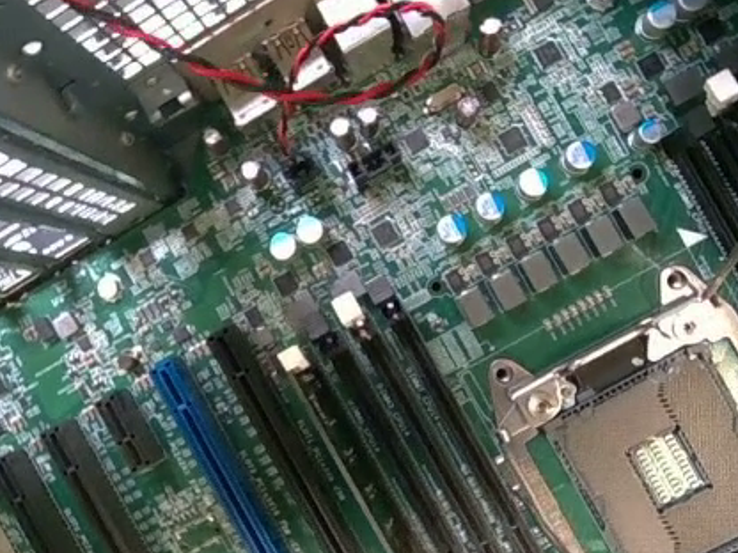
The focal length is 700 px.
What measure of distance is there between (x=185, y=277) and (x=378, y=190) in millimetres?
66

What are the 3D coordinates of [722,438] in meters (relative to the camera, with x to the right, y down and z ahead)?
(0.103, 0.047, 0.202)

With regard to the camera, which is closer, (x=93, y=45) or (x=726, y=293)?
(x=93, y=45)

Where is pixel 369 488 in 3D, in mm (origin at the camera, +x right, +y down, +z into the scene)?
(0, 64, 206)

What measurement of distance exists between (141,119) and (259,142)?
0.116 feet

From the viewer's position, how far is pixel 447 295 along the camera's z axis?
212 mm

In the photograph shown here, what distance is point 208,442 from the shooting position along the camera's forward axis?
204 millimetres

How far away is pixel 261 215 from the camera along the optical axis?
21.7 cm

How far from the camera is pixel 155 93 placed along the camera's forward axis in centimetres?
19.3

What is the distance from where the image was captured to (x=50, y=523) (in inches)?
8.26

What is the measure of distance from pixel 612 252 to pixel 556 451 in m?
0.061

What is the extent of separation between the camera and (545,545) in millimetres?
205

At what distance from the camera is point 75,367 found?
0.219 meters

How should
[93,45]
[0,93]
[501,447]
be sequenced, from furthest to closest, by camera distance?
[501,447], [93,45], [0,93]

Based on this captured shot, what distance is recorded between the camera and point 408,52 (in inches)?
8.03

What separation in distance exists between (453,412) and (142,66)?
127 mm

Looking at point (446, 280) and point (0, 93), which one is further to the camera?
point (446, 280)

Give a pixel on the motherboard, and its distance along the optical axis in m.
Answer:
(313, 261), 0.215 m
